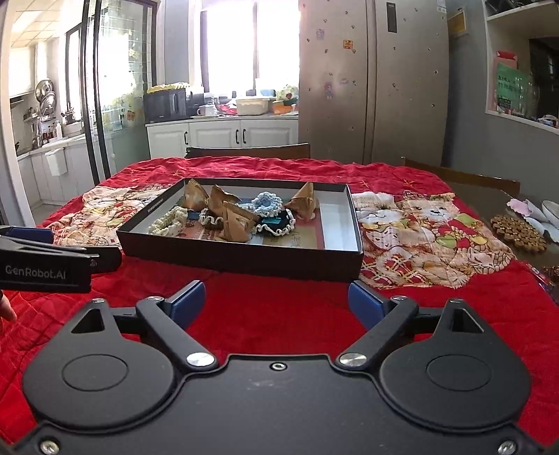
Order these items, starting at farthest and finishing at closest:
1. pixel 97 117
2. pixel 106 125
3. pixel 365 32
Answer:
pixel 106 125 → pixel 97 117 → pixel 365 32

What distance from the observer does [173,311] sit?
0.09 meters

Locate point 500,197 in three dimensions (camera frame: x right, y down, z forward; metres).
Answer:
(0.652, -0.066, 0.554)

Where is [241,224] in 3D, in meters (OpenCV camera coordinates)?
(-0.046, 0.006, 0.334)

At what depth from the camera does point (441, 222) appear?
39.8 cm

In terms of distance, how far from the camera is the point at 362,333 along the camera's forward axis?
0.22m

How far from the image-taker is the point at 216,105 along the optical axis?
6.614 feet

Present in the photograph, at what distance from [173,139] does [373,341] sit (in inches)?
89.28

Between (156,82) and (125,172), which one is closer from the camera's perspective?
(125,172)

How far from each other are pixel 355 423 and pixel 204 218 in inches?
14.79

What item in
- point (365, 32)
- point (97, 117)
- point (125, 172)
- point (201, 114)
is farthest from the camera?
point (201, 114)

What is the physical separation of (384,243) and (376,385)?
1.077 ft

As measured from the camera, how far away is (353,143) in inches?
56.66

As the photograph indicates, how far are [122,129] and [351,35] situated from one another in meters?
1.93

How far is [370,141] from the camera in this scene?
1.41 meters

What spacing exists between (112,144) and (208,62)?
3.890 feet

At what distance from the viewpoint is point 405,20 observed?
102.9cm

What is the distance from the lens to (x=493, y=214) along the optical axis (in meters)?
0.46

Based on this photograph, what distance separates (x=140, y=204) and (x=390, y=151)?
4.512 ft

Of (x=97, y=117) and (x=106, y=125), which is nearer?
(x=97, y=117)

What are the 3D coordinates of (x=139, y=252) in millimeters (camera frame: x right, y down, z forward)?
(-188, 44, 318)

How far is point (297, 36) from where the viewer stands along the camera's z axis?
1253 millimetres

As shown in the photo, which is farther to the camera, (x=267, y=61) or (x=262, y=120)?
(x=267, y=61)
